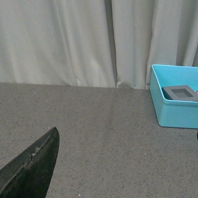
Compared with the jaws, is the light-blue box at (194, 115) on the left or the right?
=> right
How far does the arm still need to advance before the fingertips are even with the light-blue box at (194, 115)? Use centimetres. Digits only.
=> 29.3
